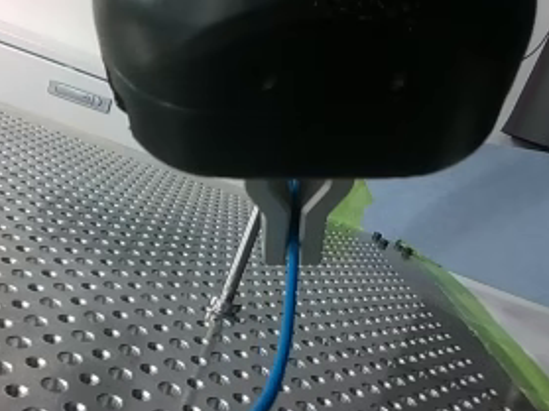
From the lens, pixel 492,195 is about 106 centimetres away.
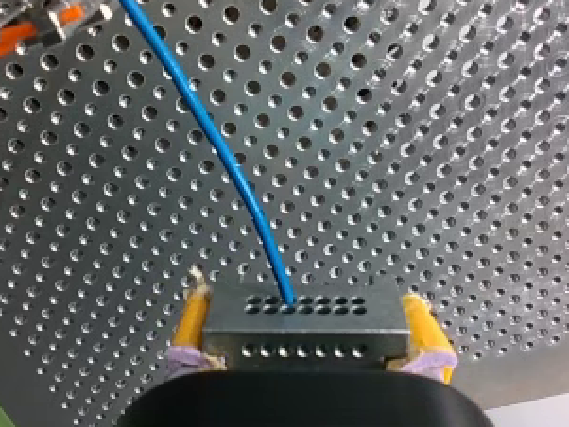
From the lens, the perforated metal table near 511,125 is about 34 centimetres away.
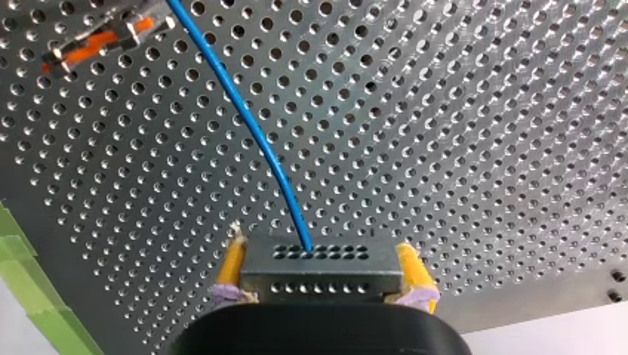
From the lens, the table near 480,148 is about 36 centimetres away.
